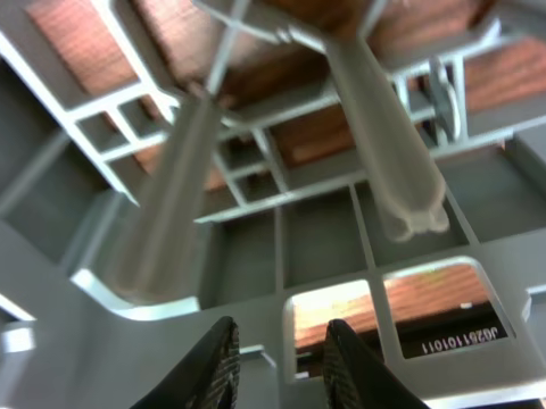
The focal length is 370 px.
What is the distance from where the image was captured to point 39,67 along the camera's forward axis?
0.118 m

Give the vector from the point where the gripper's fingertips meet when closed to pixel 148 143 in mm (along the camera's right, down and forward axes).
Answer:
(-48, -57, 44)

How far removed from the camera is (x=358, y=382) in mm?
64

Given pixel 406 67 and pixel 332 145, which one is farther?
pixel 332 145

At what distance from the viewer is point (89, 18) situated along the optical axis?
11.9 centimetres

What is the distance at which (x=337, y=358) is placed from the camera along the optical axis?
0.081 meters

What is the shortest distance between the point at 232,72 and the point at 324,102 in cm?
3.5

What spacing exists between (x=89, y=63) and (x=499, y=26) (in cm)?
13.8

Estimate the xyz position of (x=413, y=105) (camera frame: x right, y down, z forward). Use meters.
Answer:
(0.052, -0.037, 0.134)

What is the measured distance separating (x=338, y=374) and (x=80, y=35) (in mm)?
129

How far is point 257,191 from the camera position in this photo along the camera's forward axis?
0.512 ft

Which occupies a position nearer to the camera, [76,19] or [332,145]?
[76,19]

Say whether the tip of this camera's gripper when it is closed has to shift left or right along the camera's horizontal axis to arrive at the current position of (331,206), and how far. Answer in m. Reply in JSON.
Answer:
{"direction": "right", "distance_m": 0.024}

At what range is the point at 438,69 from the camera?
0.401 feet

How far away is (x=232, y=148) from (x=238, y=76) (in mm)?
29

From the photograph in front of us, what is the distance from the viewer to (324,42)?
4.53 inches

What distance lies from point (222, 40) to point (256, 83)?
0.019m

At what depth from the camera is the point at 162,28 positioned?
0.123 meters

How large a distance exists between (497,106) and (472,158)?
0.073ft

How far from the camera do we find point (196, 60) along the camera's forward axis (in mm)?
130

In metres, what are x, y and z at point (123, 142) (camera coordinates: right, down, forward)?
(-0.056, -0.023, 0.139)

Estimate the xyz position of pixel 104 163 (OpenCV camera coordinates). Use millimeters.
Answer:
(-63, -15, 138)

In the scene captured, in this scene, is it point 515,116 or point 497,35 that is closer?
point 497,35

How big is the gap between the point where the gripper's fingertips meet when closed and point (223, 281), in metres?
0.061

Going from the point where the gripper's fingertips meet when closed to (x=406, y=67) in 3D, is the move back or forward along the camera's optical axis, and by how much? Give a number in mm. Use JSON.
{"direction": "forward", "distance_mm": 26}
